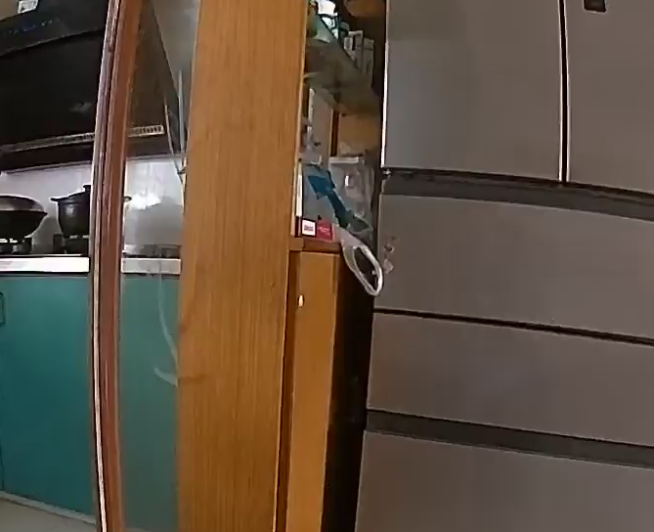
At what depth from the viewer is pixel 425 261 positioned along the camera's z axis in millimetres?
1160

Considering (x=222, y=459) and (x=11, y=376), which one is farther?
(x=11, y=376)

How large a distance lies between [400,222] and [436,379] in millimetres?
316

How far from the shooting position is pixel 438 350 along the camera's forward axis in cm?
115.5

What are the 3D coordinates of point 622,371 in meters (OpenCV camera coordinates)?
(0.575, 0.179, 1.057)

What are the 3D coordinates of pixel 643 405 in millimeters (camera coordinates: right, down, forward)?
(627, 244, 1046)

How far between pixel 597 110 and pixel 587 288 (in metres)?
0.35

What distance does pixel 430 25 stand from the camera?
1.16 metres

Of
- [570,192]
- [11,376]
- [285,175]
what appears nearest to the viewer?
[285,175]

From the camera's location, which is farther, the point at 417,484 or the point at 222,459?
the point at 417,484

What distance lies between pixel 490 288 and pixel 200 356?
1.813 feet

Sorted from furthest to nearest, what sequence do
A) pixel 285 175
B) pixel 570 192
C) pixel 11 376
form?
1. pixel 11 376
2. pixel 570 192
3. pixel 285 175

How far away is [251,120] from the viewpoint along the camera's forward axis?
3.208 feet

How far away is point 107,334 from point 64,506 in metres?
1.10

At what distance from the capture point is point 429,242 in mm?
1159

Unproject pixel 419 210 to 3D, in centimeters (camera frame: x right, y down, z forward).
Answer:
(17.9, -11.1, 116.5)

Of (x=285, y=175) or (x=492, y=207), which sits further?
(x=492, y=207)

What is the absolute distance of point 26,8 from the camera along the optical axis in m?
1.88

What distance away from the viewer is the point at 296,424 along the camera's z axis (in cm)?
101.5

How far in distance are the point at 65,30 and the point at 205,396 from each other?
4.770 ft

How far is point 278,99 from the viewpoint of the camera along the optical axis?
0.97 meters

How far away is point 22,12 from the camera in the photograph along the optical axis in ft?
6.16

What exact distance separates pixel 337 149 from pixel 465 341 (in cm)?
87.8
